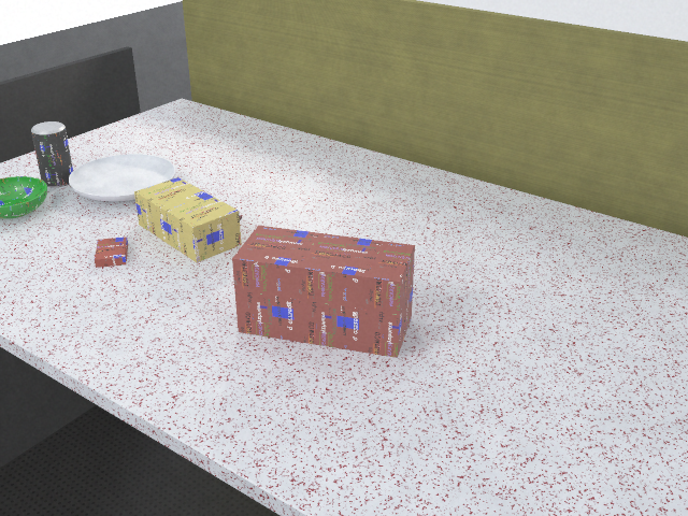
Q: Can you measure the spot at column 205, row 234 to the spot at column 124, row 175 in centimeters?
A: 40.9 centimetres
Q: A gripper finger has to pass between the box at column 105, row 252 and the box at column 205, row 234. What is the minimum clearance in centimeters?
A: 5.3 centimetres
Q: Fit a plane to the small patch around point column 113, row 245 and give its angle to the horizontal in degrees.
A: 0°
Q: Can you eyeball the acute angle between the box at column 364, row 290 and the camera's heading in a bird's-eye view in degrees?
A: 75°
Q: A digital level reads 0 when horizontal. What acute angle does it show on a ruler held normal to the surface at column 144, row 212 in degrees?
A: 0°
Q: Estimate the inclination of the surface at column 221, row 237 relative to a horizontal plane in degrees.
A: 90°
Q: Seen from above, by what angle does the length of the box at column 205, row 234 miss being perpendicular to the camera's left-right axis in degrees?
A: 43°
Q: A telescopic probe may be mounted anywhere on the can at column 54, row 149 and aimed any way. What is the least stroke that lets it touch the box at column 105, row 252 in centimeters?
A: 29.1 centimetres
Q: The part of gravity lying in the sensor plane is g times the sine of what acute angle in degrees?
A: 60°
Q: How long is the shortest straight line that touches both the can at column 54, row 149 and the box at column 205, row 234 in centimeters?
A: 25.6 centimetres
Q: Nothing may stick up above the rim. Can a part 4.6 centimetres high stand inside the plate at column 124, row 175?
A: no
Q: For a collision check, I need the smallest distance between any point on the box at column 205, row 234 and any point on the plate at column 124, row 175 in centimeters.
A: 6.6 centimetres
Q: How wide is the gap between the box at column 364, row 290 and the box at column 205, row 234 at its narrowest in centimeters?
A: 16.1 centimetres
